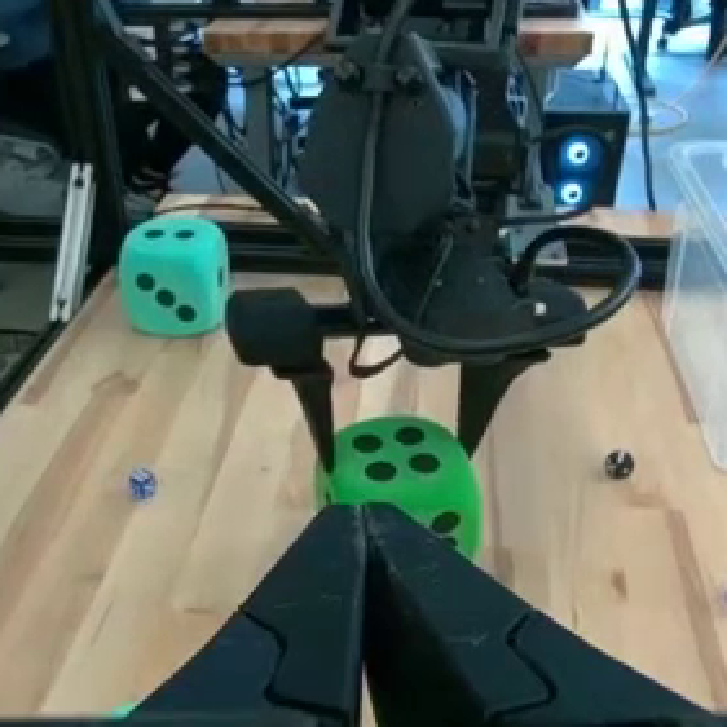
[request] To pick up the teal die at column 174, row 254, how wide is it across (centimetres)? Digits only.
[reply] 9.0
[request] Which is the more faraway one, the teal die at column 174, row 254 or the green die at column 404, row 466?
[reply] teal die
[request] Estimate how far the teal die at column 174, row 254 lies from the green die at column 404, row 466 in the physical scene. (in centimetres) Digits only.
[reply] 32.2
